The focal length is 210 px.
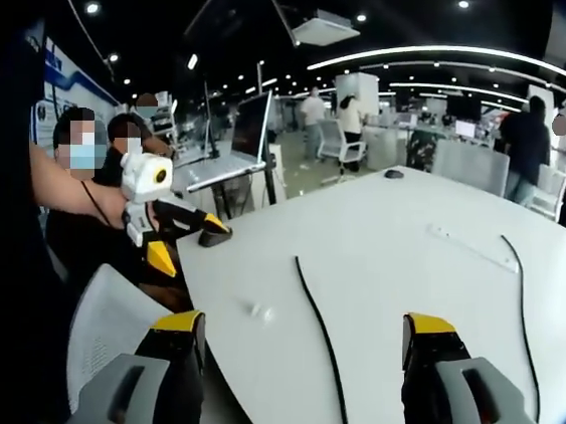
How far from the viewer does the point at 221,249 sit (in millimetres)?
519

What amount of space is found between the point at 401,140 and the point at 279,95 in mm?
3227

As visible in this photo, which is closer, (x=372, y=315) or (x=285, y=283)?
(x=372, y=315)

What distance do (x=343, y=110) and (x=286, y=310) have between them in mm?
3369

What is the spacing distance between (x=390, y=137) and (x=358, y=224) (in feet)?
11.280

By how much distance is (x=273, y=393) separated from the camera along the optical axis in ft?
0.650

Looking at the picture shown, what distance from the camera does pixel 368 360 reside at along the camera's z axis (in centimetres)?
22.3

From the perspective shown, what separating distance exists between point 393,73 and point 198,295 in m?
5.913

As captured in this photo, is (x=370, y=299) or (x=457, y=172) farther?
(x=457, y=172)

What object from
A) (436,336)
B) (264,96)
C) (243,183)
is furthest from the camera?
(243,183)

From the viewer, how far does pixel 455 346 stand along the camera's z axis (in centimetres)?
5.5

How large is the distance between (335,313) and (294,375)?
0.126 metres

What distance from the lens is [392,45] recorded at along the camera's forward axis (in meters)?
2.885

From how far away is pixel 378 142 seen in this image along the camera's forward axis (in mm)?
3320

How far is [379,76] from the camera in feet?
13.838

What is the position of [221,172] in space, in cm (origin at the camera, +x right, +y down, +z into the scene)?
(-19.6, -12.6, 65.3)

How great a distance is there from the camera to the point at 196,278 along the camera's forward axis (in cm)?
42.2

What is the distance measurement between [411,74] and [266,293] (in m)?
5.865

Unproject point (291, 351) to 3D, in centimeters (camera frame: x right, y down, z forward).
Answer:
(0.9, 20.0, 25.9)

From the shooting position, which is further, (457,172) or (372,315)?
(457,172)

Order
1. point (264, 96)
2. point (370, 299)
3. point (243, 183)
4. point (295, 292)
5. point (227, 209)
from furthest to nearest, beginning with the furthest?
point (243, 183)
point (227, 209)
point (264, 96)
point (295, 292)
point (370, 299)

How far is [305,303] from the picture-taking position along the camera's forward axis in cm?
34.1

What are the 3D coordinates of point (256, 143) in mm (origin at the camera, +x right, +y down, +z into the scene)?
(-87, -225, 669)
